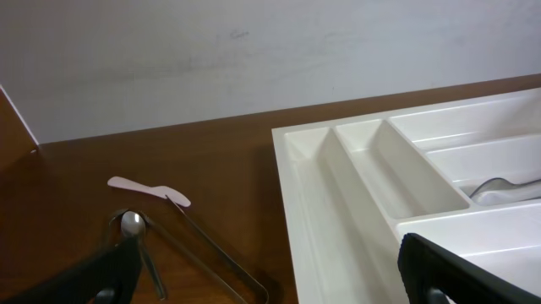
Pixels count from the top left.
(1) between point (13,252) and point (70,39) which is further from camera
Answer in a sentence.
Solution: Of point (13,252) and point (70,39), the one sitting further away is point (70,39).
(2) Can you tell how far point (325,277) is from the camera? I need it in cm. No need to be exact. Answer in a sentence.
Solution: Point (325,277) is at a depth of 27 cm.
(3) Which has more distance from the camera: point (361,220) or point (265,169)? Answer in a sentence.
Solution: When point (265,169) and point (361,220) are compared by camera distance, the farther is point (265,169).
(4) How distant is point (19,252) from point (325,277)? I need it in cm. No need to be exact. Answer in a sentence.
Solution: In the real scene, point (325,277) and point (19,252) are separated by 39 cm, point to point.
